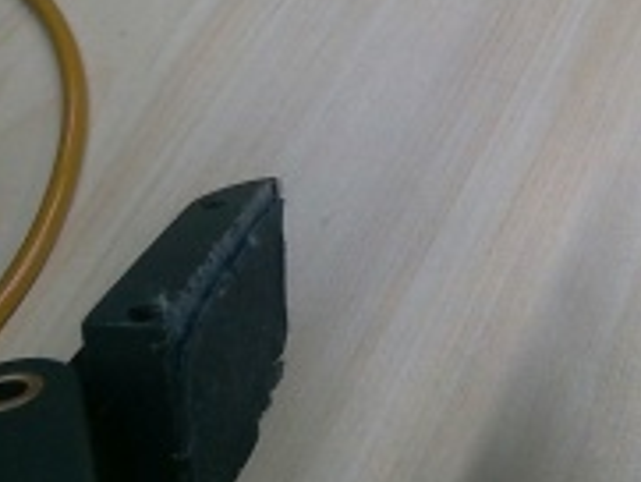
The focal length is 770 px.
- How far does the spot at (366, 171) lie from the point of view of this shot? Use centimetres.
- 16.8 cm
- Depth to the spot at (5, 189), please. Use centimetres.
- 17.8 cm
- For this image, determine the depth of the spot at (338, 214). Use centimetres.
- 16.5 cm
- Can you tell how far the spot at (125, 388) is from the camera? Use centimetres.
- 7.2 cm
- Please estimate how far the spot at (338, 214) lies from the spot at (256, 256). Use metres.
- 0.077 m
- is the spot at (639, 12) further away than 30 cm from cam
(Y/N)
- N
